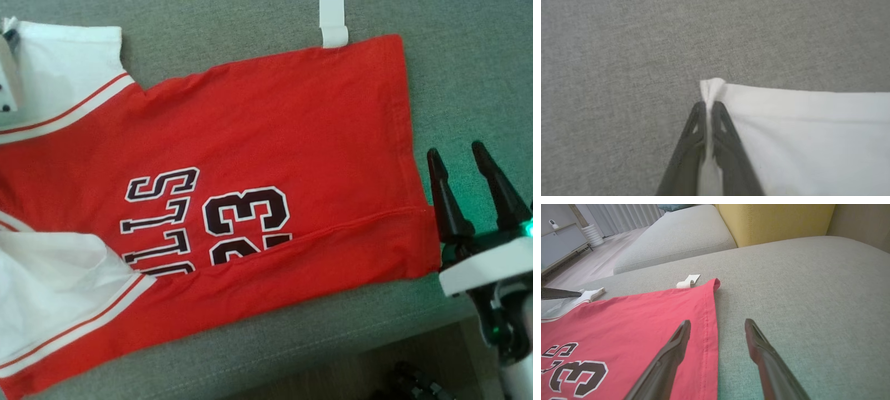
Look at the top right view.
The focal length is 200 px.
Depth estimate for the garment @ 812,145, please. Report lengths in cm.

About 9.7 cm from the camera.

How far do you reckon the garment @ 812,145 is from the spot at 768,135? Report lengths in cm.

Straight line: 2.3 cm.

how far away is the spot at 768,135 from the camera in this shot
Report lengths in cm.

I'd estimate 9.5 cm.

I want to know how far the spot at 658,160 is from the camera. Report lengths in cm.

I'd estimate 9.0 cm.

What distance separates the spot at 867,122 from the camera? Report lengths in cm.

Depth: 10.5 cm.

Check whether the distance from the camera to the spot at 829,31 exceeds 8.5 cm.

Yes.

